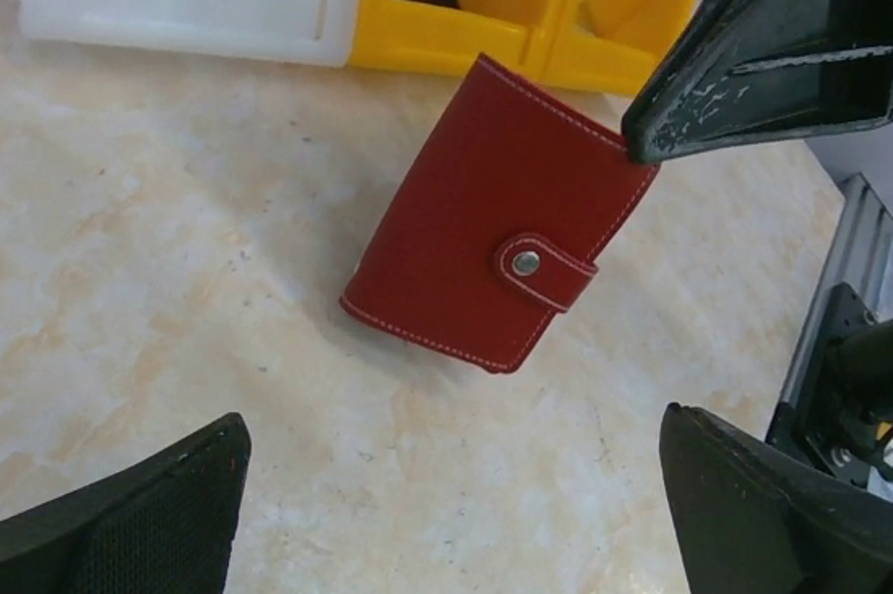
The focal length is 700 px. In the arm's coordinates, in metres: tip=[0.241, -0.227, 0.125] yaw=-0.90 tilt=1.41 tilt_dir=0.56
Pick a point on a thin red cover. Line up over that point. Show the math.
Thin red cover: at (521, 184)
Spot straight below the gripper: (273, 531)
Offset right in the picture ≈ 0.038 m
Offset up in the picture ≈ 0.103 m
Picture right, in the arm's axes = (cos(yaw), sin(yaw)) = (cos(-0.90), sin(-0.90)) = (0.622, -0.783)
Picture up, in the arm's axes = (-sin(yaw), cos(yaw)) = (0.783, 0.622)
Move = offset right · picture right + offset up · picture up = 0.038 · (0.622, -0.783) + 0.103 · (0.783, 0.622) = (0.104, 0.034) m
Goal = tip + move = (0.241, -0.227) + (0.104, 0.034) = (0.345, -0.193) m
Length of the move = √(0.104² + 0.034²) = 0.109 m
Lined up before moving (within 0.02 m)? 0.109 ≥ 0.02, so no
